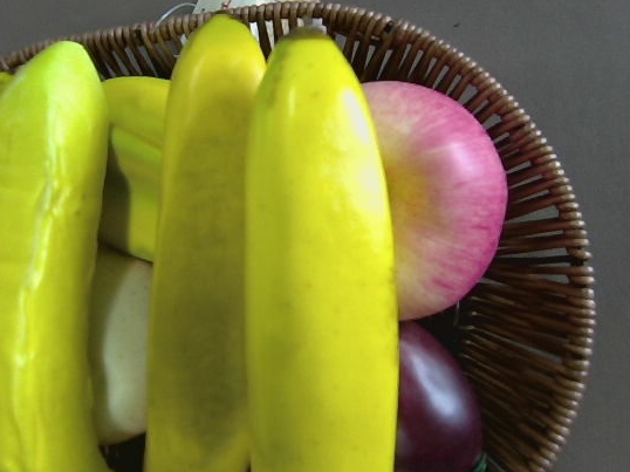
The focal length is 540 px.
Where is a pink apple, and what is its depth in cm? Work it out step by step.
Position in the image: (442, 163)
Endpoints: (427, 88), (460, 298)
Size in the image = sqrt((460 - 427)^2 + (298 - 88)^2) = 213 px
Actual size: about 6.9 cm
Depth = focal length * actual size / size in the image = 540 * 6.9 / 213 = 17.5 cm
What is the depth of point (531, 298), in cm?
20.6
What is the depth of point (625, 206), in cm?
22.7
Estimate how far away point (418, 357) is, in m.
0.189
